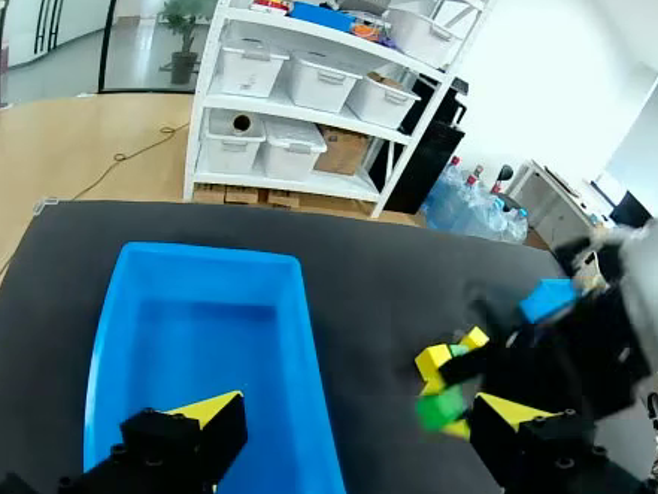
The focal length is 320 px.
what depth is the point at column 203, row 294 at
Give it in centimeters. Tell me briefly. 30.3 cm or so.
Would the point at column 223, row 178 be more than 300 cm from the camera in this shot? Nope
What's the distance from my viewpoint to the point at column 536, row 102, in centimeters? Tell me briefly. 194.9 cm, roughly.
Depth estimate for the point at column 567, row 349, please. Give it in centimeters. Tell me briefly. The camera is 12.8 cm from the point at column 567, row 349.
